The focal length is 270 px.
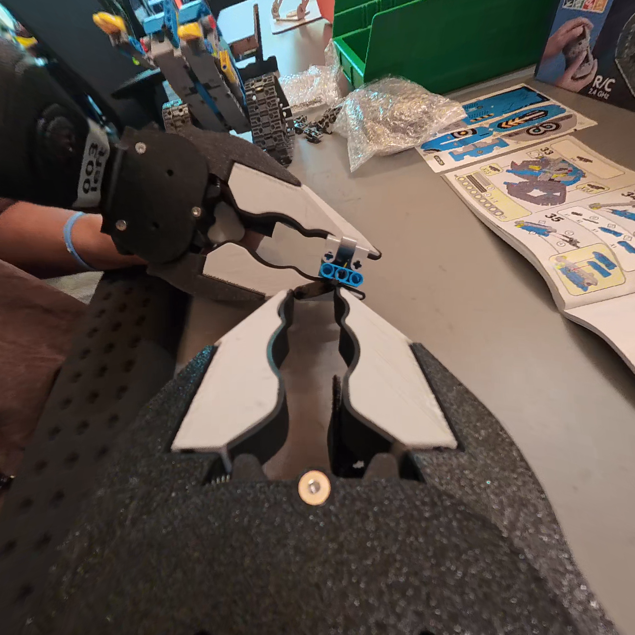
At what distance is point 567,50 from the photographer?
30.1 centimetres

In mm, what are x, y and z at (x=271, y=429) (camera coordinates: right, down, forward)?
(-12, 29, 70)

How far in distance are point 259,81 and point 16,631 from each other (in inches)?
19.14

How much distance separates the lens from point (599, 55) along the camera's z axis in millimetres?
278

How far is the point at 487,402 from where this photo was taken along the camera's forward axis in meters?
0.163

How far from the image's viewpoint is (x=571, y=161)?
0.829 feet

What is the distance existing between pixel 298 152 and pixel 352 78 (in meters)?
0.140

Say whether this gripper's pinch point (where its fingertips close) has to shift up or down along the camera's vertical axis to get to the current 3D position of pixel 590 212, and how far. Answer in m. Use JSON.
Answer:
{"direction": "up", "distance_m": 0.066}

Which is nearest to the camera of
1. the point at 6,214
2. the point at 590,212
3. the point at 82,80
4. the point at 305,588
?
the point at 305,588

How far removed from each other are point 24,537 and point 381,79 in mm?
534

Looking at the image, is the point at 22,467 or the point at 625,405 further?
the point at 22,467

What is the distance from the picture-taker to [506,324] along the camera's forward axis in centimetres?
18.6

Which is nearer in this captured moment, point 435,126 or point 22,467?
point 22,467

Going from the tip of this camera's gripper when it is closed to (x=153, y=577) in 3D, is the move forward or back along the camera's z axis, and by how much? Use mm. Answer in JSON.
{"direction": "back", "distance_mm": 111}

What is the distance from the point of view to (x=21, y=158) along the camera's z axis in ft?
0.271

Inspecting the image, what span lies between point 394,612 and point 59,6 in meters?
1.474

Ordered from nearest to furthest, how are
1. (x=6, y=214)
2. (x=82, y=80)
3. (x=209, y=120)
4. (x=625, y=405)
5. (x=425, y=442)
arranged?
1. (x=425, y=442)
2. (x=625, y=405)
3. (x=6, y=214)
4. (x=209, y=120)
5. (x=82, y=80)

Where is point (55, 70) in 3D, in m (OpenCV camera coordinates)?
(-0.937, -0.882, 0.951)

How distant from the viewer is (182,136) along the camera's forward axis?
0.147m

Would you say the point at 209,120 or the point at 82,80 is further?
the point at 82,80

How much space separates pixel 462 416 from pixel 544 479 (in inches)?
4.78

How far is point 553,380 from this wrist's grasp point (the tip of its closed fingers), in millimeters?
154

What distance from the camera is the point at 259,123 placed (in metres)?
0.328

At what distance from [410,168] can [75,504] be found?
1.337ft

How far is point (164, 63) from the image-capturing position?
269 millimetres

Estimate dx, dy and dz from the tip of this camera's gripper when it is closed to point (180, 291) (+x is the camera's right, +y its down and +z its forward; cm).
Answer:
(-13.4, -1.0, 10.9)

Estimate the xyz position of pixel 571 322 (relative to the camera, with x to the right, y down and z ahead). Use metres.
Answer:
(0.170, 0.003, 0.178)
